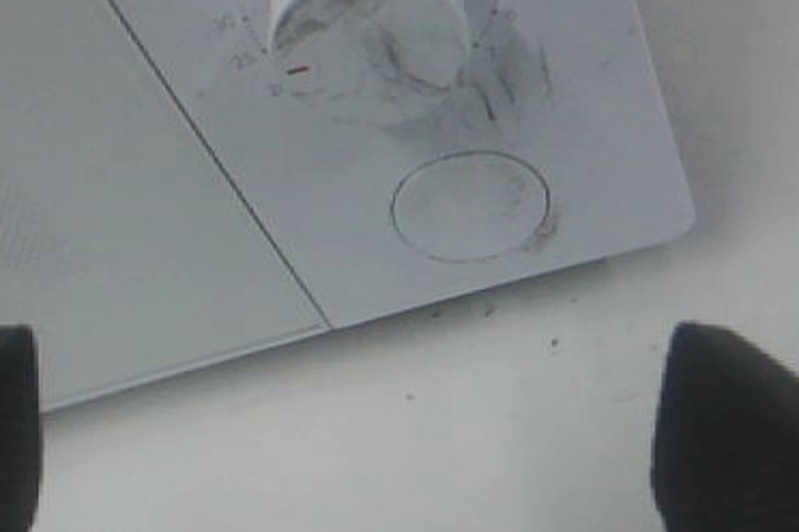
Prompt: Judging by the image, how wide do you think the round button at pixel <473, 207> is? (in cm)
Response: 3.5 centimeters

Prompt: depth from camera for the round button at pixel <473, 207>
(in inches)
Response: 9.6 inches

